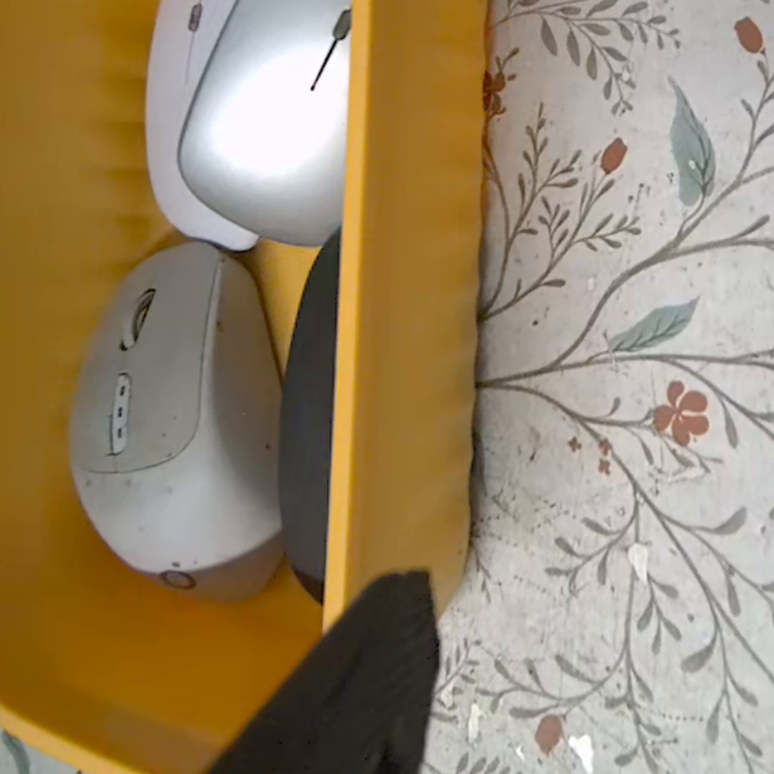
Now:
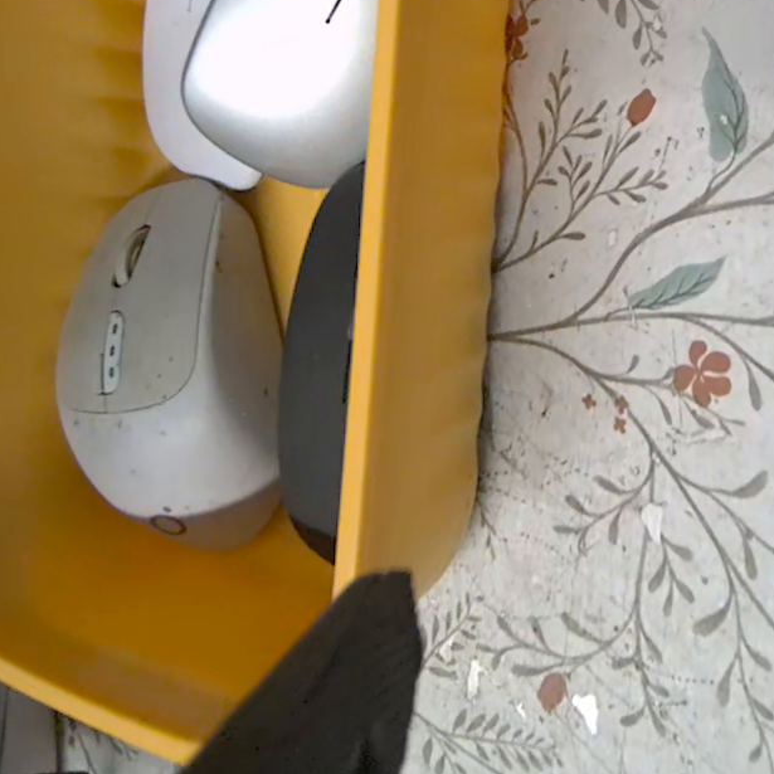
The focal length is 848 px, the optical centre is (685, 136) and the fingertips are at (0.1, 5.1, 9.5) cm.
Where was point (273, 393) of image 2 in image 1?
[274, 448]
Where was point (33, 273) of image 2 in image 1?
[45, 339]
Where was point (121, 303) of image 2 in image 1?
[128, 366]
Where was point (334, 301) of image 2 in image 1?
[320, 353]
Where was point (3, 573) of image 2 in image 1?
[22, 631]
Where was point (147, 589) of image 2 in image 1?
[159, 643]
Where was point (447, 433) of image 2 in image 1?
[437, 479]
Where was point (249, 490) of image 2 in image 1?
[254, 542]
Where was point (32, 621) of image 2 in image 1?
[49, 678]
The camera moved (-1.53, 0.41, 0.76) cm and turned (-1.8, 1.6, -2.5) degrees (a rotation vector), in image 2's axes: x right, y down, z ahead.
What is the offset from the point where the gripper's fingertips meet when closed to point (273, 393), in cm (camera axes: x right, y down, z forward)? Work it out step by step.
Same point in image 1: (274, 448)
Lens distortion: small
With the camera's turn undone = (274, 448) rotated by (1.8, -1.6, 2.5) degrees = (236, 404)
Shift in x = 236 - 273 = -37 px
Pixels from centre = 236 - 685 = -449 px
Depth = (focal length * move right - pixels from centre * move ahead) / shift = (848 * (-1.53) - (-449) * 0.76) / (-37) = (-1297.44 - (-341.24)) / (-37) = -956.2 / (-37) = 25.8 cm
Right of the camera ~ -12.6 cm
Down from the camera ~ 7.4 cm
From the fingertips = (right, down, depth) - fingertips = (-12.6, 7.4, 25.8) - (0.1, 5.1, 9.5) = (-12.7, 2.3, 16.3) cm
If I closed now, would that point be between the fingertips? no
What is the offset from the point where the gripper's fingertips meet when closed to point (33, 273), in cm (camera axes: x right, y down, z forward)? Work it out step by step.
Same point in image 1: (45, 339)
Lens distortion: small
With the camera's turn undone = (45, 339) rotated by (1.8, -1.6, 2.5) degrees = (4, 286)
Shift in x = 4 - 33 = -29 px
Pixels from centre = 4 - 685 = -681 px
Depth = (focal length * move right - pixels from centre * move ahead) / shift = (848 * (-1.53) - (-681) * 0.76) / (-29) = (-1297.44 - (-517.56)) / (-29) = -779.88 / (-29) = 26.9 cm
Right of the camera ~ -20.7 cm
Down from the camera ~ 4.1 cm
From the fingertips = (right, down, depth) - fingertips = (-20.7, 4.1, 26.9) - (0.1, 5.1, 9.5) = (-20.8, -1.0, 17.4) cm
If I closed now, would that point be between the fingertips? no
